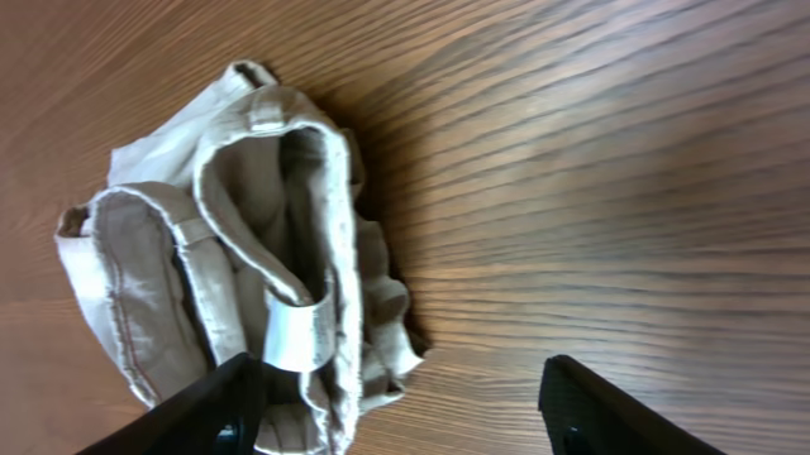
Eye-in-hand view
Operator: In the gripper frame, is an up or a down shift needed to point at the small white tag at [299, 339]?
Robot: Down
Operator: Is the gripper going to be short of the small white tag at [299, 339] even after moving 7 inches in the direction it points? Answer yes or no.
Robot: No
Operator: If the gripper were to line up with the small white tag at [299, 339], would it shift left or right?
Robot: Left
